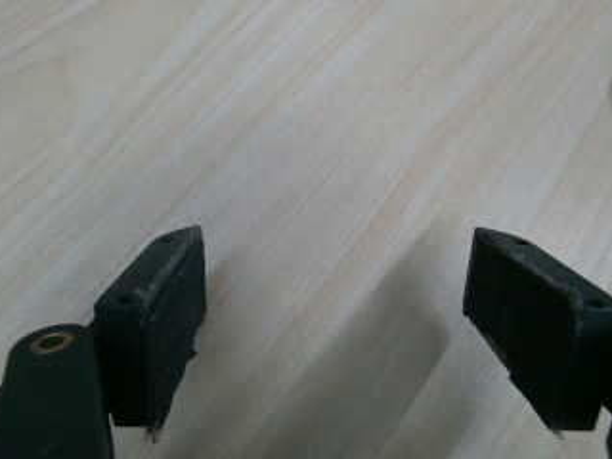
1. Need the closer of pixel (521, 56) and pixel (528, 205) to the camera.
Pixel (528, 205) sits closer.
2. At what distance from the camera does pixel (251, 329) appear (meters)?
Its depth is about 0.109 meters.
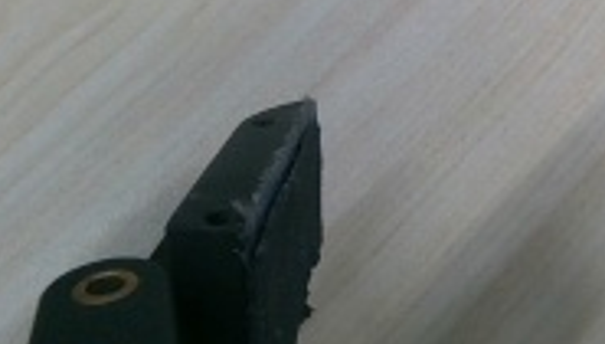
3. At what distance from the camera does pixel (207, 73) appear (meters)?
Its depth is about 0.136 meters.
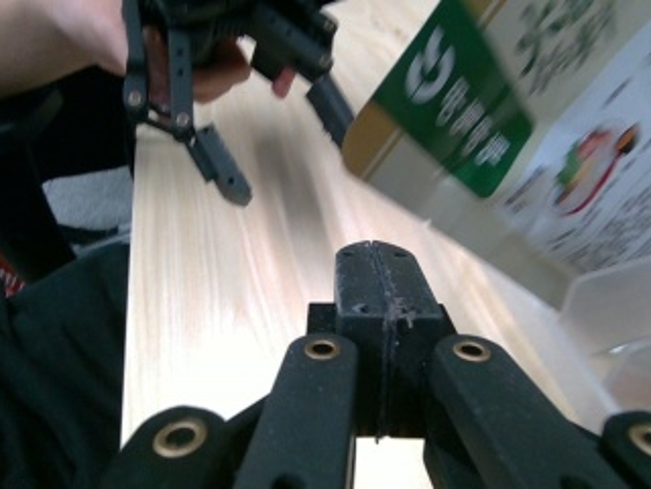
4. At what distance from the camera does pixel (257, 339) appear (meters)?
Its depth is about 0.235 meters.
